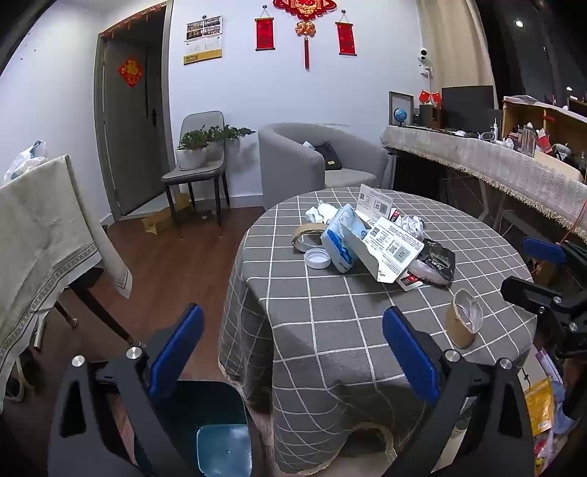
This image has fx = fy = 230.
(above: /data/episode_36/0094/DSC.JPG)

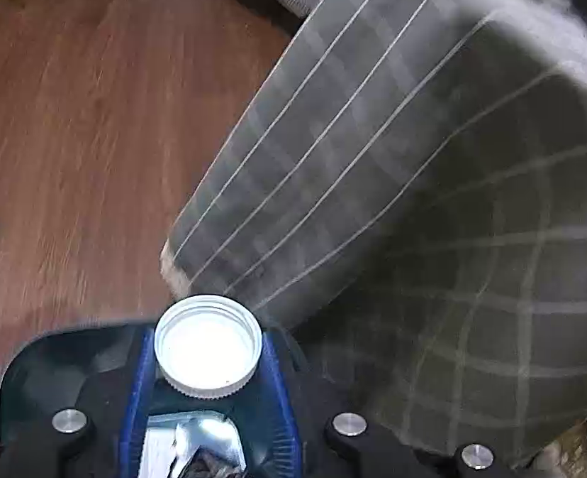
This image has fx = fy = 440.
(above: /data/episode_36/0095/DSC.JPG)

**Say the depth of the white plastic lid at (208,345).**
125 millimetres

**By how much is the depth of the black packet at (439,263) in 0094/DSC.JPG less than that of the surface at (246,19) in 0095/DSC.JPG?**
879 millimetres

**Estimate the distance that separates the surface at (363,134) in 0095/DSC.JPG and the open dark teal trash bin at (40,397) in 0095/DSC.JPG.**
316 millimetres

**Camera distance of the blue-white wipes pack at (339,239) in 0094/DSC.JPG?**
234 millimetres

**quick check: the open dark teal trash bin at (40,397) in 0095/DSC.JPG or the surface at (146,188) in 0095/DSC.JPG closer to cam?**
The open dark teal trash bin at (40,397) in 0095/DSC.JPG

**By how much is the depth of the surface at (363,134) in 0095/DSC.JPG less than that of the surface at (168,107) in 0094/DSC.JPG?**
1137 millimetres

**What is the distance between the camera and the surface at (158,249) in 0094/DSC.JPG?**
1301 millimetres

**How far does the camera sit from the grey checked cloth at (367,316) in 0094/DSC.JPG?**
191 millimetres

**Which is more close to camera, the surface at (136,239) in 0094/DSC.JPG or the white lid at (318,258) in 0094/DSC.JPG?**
The white lid at (318,258) in 0094/DSC.JPG

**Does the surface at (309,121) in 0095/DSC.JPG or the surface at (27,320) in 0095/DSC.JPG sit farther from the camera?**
The surface at (27,320) in 0095/DSC.JPG

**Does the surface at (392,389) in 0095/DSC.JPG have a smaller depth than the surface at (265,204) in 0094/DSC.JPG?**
Yes

